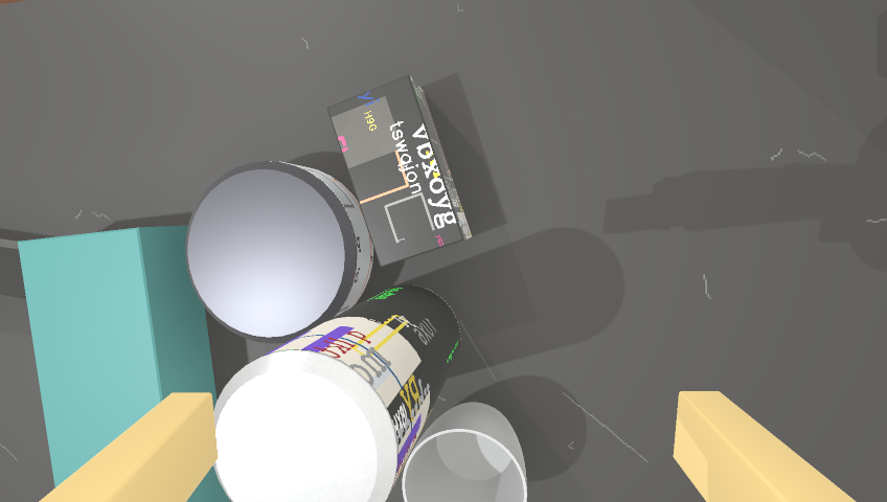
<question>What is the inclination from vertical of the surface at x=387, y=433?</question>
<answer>~44 degrees</answer>
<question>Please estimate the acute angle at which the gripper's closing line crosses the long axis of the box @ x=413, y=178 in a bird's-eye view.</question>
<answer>~71 degrees</answer>
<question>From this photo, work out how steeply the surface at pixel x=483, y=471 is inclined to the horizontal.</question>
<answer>~0 degrees</answer>
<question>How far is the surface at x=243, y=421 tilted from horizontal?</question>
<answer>~0 degrees</answer>
